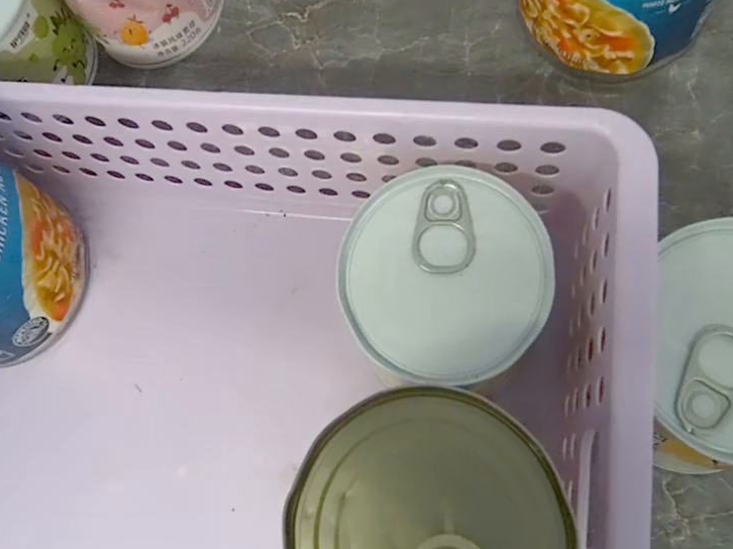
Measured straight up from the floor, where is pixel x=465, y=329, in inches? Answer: 2.6
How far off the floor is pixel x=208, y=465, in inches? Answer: 0.0
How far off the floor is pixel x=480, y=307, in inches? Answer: 2.6
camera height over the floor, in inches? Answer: 11.5
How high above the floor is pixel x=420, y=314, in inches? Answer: 2.5
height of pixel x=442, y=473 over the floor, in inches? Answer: 4.2
